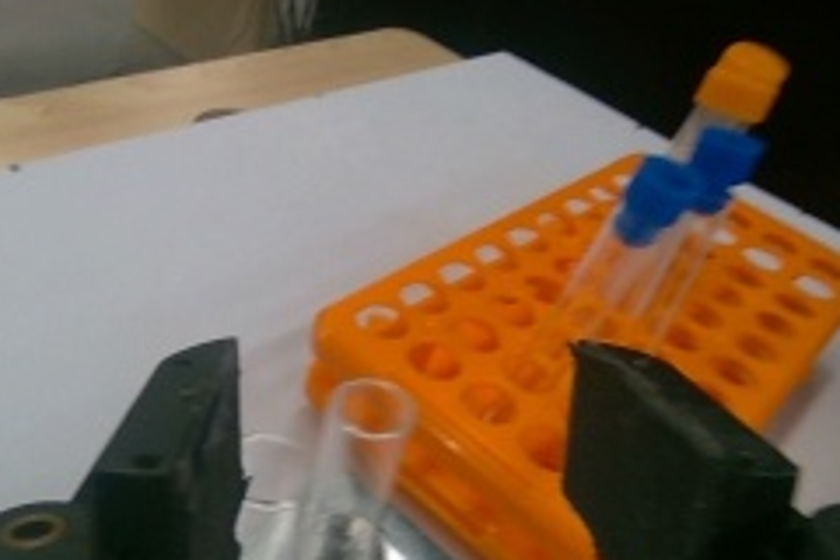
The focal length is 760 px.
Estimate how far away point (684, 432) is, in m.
0.08
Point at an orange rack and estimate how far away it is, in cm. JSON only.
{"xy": [425, 330], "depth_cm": 25.0}
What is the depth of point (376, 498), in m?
0.14
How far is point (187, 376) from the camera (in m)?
0.10
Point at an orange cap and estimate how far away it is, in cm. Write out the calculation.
Pixel: (740, 89)
Endpoints: (716, 67), (776, 97)
Apparent span = sqrt((776 - 716)^2 + (97 - 67)^2) = 67 px
Real span ≈ 2.0 cm
Depth = focal length * real span / apparent span = 760 * 2.0 / 67 = 22.7 cm
